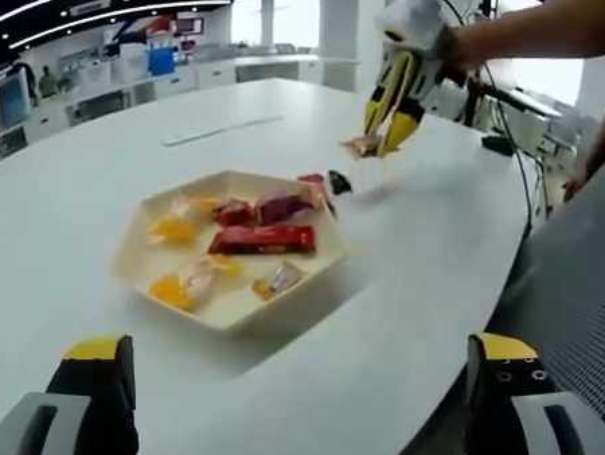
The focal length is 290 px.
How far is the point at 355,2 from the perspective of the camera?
3363 millimetres

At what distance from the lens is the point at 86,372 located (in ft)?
0.22

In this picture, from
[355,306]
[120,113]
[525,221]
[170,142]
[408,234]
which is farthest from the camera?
[120,113]

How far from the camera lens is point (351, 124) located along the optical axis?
63.6cm

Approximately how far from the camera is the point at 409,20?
230mm

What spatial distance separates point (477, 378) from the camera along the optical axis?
0.247ft

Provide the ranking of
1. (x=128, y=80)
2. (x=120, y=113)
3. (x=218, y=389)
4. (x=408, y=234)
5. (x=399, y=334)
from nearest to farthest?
(x=218, y=389) → (x=399, y=334) → (x=408, y=234) → (x=120, y=113) → (x=128, y=80)

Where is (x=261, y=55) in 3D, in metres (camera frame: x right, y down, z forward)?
(-0.568, -2.392, 3.435)

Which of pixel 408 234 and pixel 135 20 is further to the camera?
pixel 135 20

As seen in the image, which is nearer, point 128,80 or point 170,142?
point 170,142

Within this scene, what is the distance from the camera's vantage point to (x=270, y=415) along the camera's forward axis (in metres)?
0.15

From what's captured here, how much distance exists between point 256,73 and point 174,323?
125.79 inches

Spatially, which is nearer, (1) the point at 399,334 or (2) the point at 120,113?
(1) the point at 399,334

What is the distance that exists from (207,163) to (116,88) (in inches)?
83.62

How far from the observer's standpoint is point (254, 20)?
5.23 metres

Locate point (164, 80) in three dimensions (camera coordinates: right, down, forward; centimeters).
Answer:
(-116.0, -123.2, 195.9)

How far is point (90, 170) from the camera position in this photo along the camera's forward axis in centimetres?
43.1

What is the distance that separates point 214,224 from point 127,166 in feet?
0.95

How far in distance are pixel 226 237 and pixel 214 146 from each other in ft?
1.02

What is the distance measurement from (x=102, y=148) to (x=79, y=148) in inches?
4.05

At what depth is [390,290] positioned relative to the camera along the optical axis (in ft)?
0.78

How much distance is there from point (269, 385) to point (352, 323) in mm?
80

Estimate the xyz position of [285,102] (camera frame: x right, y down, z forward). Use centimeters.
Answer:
(-5.0, -37.4, 79.9)
